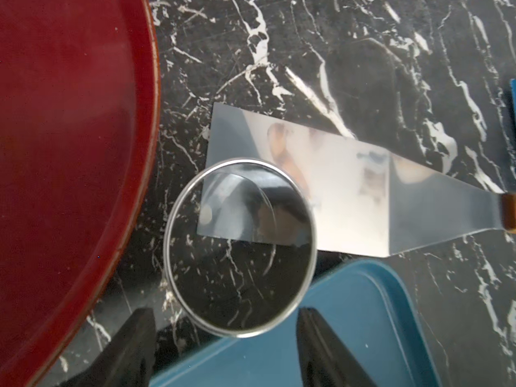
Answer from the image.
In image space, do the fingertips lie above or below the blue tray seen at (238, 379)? above
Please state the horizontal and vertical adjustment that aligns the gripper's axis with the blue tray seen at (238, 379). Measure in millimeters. 5 right; 67 down
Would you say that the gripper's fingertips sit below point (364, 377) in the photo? no
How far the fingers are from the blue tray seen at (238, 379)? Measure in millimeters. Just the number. 70
